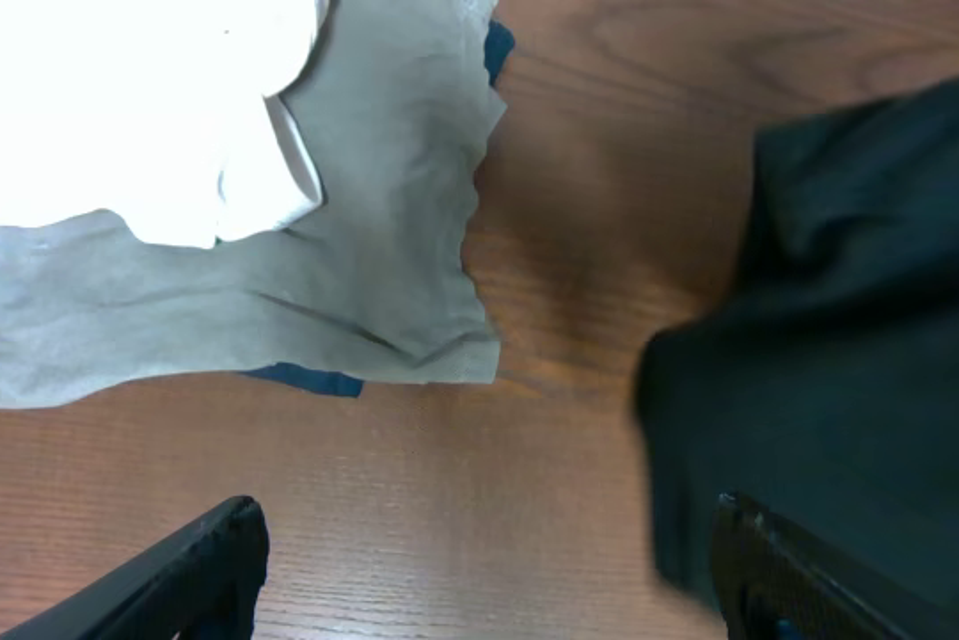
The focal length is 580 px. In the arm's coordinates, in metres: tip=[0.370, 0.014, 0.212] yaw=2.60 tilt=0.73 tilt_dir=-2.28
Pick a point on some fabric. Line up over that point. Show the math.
Fabric: at (91, 139)
Spot straight below the gripper: (426, 491)
Gap right in the image ≈ -0.136 m
Gap up in the image ≈ 0.129 m
Image right, in the arm's axes = (cos(yaw), sin(yaw)) = (cos(2.60), sin(2.60)) = (-0.857, 0.516)
Image up, in the arm's axes = (-sin(yaw), cos(yaw)) = (-0.516, -0.857)
Move = gap right * image right + gap up * image up = -0.136 * (-0.857, 0.516) + 0.129 * (-0.516, -0.857) = (0.050, -0.181) m
Goal = tip + move = (0.370, 0.014) + (0.050, -0.181) = (0.420, -0.167) m
Length of the move = sqrt(0.050^2 + (-0.181)^2) = 0.188 m
Lined up already (within 0.02 m)? 0.188 >= 0.02, so no
